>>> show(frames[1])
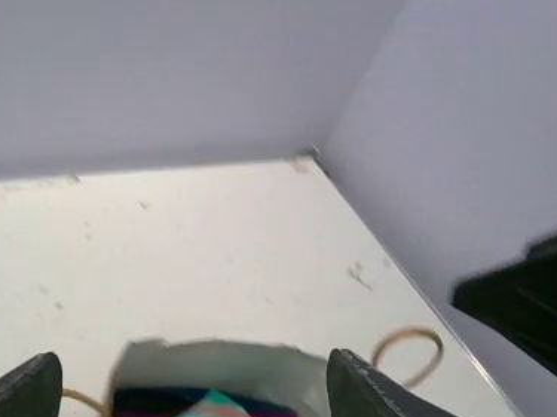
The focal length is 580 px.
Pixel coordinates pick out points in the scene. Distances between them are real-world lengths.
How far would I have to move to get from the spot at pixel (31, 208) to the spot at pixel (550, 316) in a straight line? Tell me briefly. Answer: Around 24.8 in, point to point.
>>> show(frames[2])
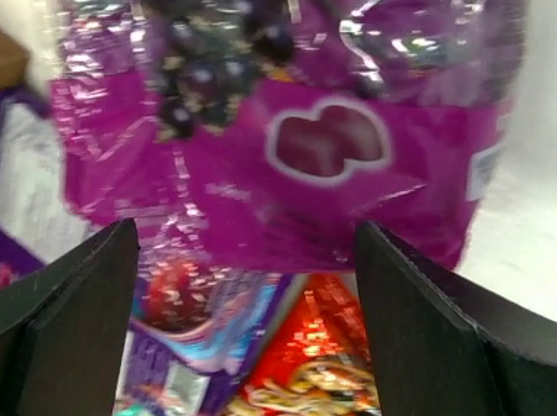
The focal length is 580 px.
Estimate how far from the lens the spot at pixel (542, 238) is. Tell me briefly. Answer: Roughly 7.8 in.
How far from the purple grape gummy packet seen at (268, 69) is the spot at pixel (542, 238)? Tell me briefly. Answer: My estimate is 4.5 in.
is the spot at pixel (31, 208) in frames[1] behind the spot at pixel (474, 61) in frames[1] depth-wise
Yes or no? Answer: No.
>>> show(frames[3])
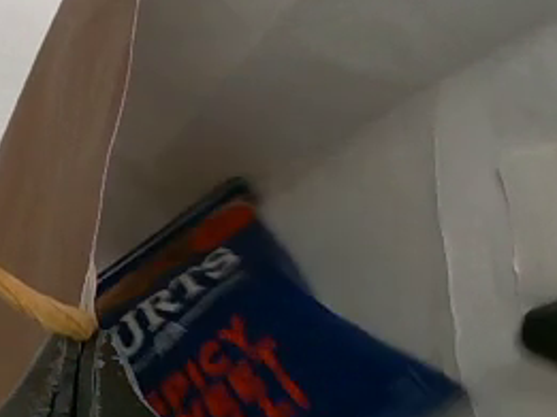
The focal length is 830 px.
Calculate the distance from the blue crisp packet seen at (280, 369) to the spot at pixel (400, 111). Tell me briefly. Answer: The distance is about 3.7 in.
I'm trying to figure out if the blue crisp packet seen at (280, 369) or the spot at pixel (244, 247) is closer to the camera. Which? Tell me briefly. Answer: The blue crisp packet seen at (280, 369), it seems.
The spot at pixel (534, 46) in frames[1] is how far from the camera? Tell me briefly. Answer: Estimated at 32.1 in.
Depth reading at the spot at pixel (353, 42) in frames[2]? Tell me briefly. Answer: I'd say 5.4 in.
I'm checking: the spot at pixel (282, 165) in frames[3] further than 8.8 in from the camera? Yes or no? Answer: Yes.
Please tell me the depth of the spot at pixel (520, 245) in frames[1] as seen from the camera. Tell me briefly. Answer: Close to 33.4 in.
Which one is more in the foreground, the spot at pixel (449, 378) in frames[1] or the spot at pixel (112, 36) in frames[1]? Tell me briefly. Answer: Going with the spot at pixel (112, 36) in frames[1].
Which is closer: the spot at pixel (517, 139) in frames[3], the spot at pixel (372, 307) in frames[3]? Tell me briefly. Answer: Closer: the spot at pixel (517, 139) in frames[3]
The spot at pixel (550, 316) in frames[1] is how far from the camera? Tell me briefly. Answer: Its depth is about 9.9 in.
